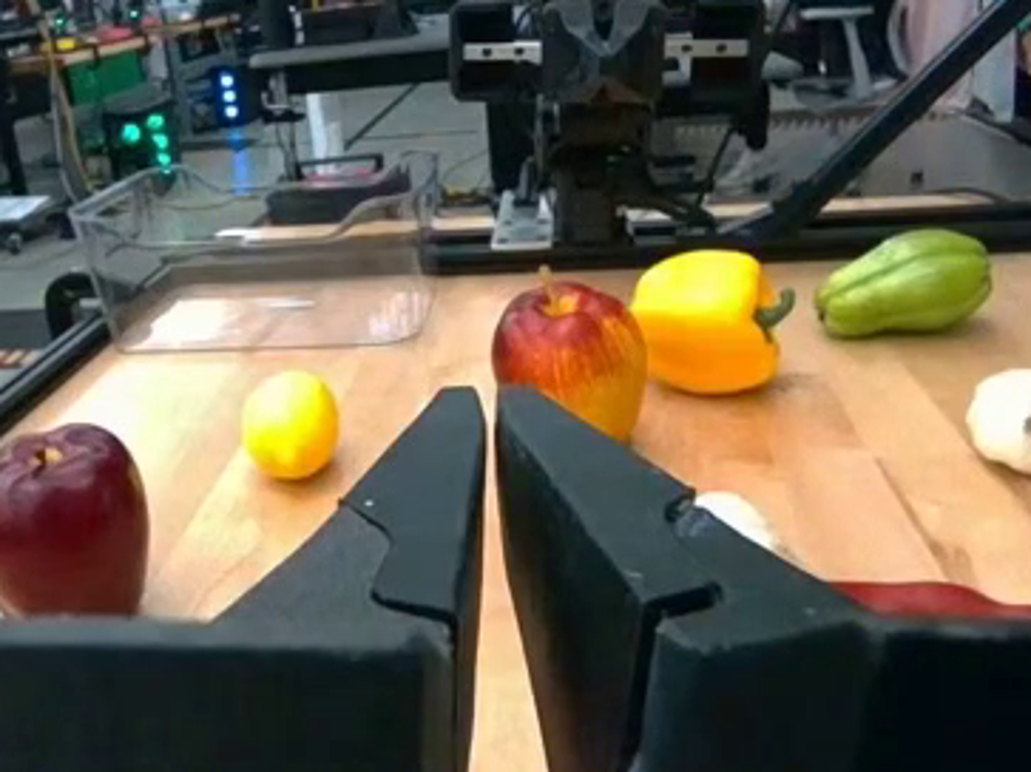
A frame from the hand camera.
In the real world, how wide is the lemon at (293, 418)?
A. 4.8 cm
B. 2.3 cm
A. 4.8 cm
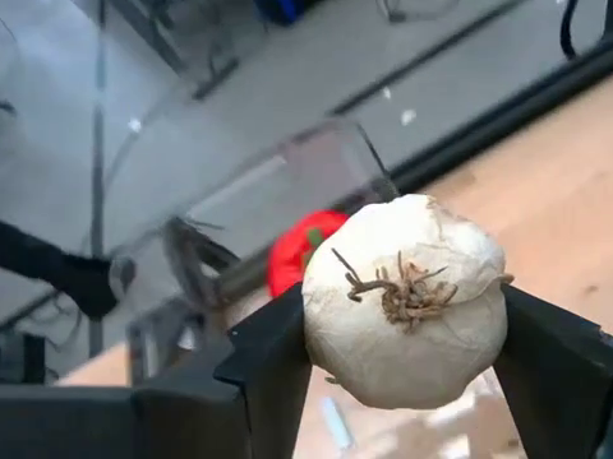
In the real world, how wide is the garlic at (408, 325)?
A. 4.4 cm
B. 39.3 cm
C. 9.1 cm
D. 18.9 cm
A. 4.4 cm
